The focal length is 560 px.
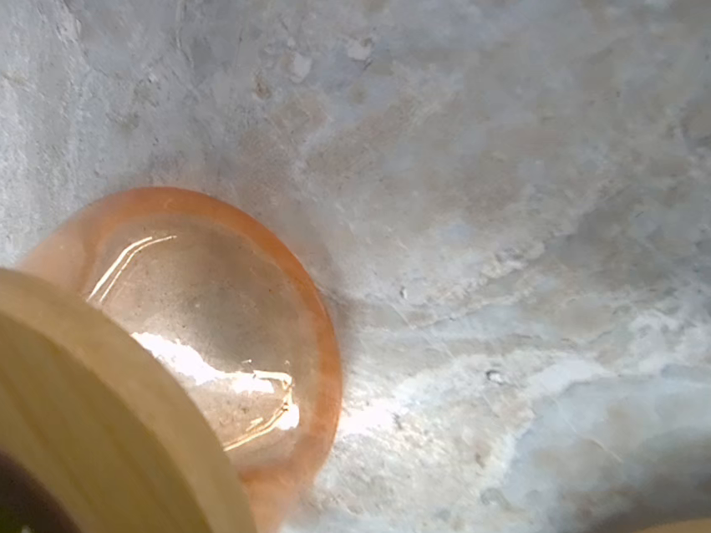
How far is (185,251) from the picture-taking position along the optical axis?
16.9 cm

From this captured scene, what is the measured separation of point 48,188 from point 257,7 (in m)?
0.087

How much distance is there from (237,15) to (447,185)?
73mm

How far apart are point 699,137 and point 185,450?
5.46 inches

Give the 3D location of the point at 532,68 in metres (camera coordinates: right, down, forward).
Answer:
(0.042, -0.046, 0.150)

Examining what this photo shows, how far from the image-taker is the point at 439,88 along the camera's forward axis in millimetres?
153

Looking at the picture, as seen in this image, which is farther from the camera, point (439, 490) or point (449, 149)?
point (439, 490)

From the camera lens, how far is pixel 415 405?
6.87 inches

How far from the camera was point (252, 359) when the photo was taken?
0.176 m

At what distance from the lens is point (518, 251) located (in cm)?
16.1

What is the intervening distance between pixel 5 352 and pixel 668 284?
6.05 inches

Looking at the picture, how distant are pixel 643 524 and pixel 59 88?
20.9 centimetres

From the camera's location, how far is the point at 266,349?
174 mm

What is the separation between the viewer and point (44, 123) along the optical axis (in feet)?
0.539

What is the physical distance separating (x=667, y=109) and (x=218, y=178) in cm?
11.5

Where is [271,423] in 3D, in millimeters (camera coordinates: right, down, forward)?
(-29, 47, 180)

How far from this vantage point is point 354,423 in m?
0.178

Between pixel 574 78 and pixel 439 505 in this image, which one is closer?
pixel 574 78

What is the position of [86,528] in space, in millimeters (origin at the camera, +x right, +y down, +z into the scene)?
(-39, 35, 76)

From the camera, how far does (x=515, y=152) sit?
0.511 ft
